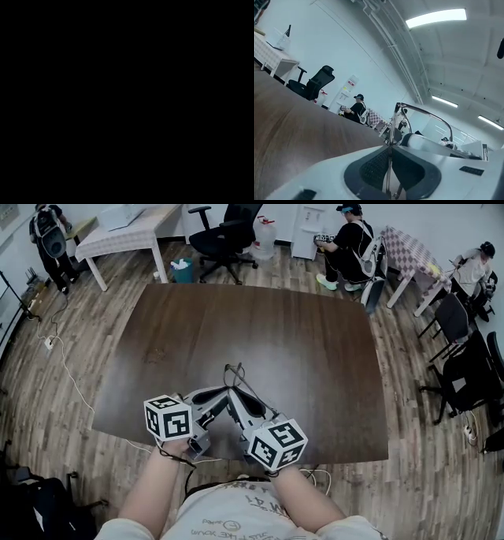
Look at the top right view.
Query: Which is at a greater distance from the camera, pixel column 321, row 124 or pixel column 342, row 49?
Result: pixel column 342, row 49
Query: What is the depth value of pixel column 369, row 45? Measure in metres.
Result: 2.27
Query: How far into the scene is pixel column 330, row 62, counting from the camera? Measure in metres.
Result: 1.88
